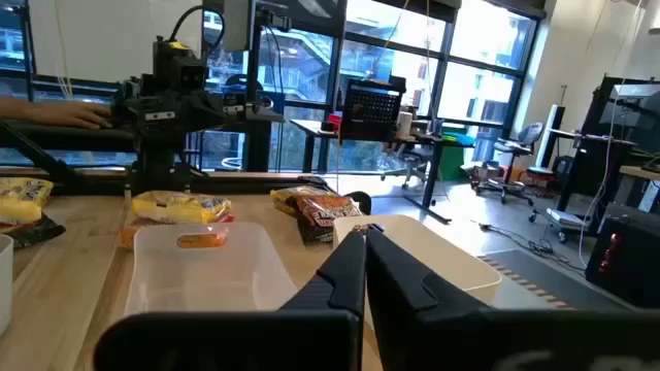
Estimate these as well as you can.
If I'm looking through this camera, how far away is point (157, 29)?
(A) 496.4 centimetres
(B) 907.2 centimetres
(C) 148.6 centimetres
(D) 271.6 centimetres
D
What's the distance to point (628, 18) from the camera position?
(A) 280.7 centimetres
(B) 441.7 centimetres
B
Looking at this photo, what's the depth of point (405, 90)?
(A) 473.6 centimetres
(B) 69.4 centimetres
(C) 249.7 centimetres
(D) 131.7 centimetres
C
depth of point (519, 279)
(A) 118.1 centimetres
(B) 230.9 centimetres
B
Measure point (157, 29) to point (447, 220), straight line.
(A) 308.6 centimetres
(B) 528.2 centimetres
A
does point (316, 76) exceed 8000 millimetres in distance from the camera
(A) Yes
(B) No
B
